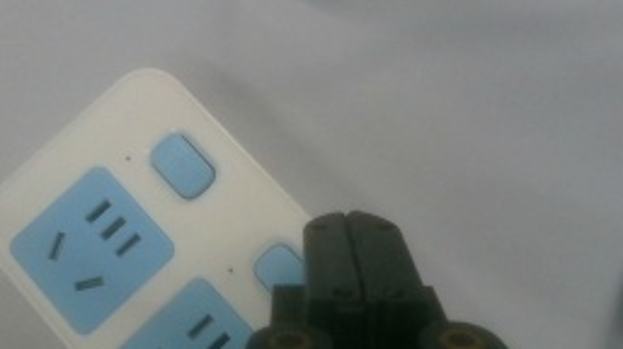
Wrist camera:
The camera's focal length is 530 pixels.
Query: If you cut the photo in half but wanted to keep the power strip, which half would you throw away, right or left?
Result: Right
Query: Sweeping sideways from the photo's centre, which direction gets you to the power strip before you hit the edge, left or right?
Result: Left
